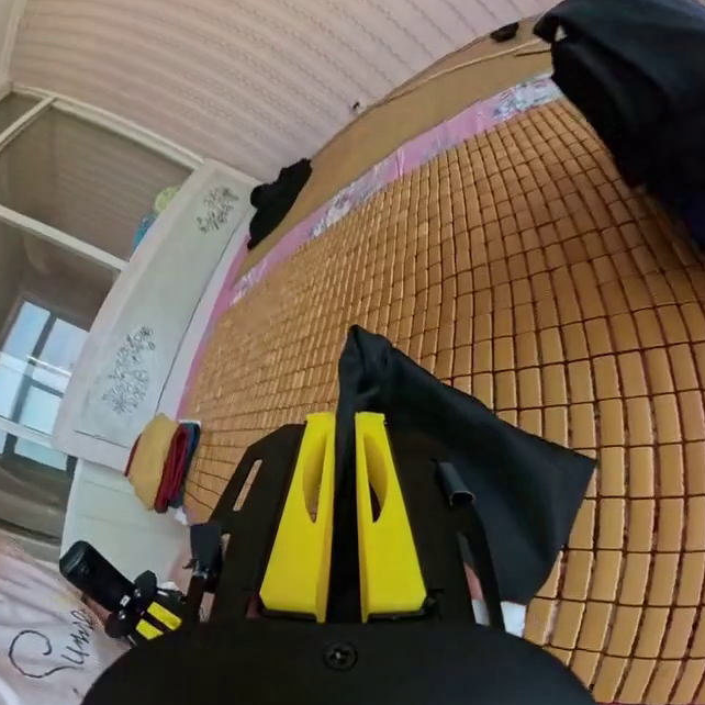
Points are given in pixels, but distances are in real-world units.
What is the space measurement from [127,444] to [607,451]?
4.553 ft

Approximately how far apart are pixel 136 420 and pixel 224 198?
4.134 ft

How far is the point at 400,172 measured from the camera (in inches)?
25.60

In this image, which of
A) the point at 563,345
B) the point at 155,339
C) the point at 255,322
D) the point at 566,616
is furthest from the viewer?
the point at 155,339

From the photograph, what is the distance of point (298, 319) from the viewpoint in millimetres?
659

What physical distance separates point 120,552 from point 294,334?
1238 millimetres

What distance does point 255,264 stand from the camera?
1224mm

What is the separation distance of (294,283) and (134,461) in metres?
0.762

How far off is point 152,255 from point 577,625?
173.0 cm

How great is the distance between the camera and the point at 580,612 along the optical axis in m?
0.125

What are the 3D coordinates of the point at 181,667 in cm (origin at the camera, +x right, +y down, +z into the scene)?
(-3.0, 5.2, 2.9)

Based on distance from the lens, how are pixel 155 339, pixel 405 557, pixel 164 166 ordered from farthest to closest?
1. pixel 164 166
2. pixel 155 339
3. pixel 405 557

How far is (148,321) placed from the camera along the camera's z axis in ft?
3.891

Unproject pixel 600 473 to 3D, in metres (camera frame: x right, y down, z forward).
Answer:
(0.183, 0.078, 0.170)

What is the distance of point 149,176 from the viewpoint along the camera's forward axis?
1.544m

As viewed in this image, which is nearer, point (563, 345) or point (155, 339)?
point (563, 345)

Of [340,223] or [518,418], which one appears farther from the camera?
[340,223]

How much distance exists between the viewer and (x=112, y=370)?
1044mm

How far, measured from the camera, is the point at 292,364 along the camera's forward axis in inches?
23.14

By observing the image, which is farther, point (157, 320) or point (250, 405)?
point (157, 320)

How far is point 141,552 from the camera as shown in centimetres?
93.9

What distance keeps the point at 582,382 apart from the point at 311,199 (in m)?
1.111

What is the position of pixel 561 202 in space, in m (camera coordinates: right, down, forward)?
(0.247, -0.190, 0.305)
